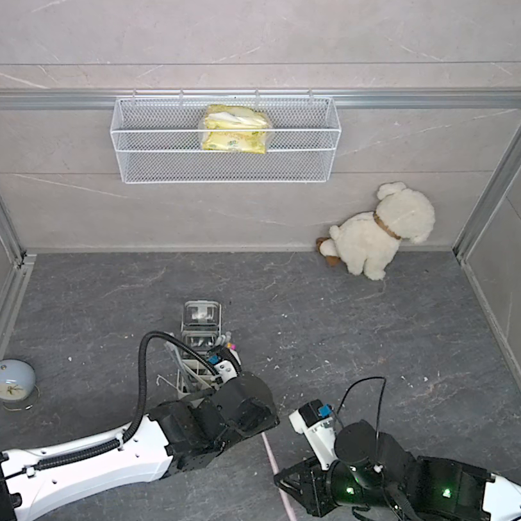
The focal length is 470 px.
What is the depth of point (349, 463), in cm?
55.6
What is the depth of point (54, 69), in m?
0.91
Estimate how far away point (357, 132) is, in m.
1.00
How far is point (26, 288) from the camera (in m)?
1.17
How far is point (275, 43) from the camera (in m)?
0.86
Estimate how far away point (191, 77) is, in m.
0.92
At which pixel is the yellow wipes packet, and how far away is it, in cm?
(228, 127), 89.5 cm
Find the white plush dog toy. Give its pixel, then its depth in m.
(366, 243), 1.116 m
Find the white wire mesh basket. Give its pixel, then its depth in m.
(182, 140), 0.918 m
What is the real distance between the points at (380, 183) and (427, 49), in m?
0.30
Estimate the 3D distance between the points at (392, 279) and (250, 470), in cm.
60.5
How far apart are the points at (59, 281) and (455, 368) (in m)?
0.95
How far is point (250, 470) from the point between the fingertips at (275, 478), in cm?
15.6
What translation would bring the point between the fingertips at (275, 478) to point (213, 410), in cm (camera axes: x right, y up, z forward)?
-9.6, 13.8, -12.7
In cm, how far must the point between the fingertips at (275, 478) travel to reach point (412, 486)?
22.4
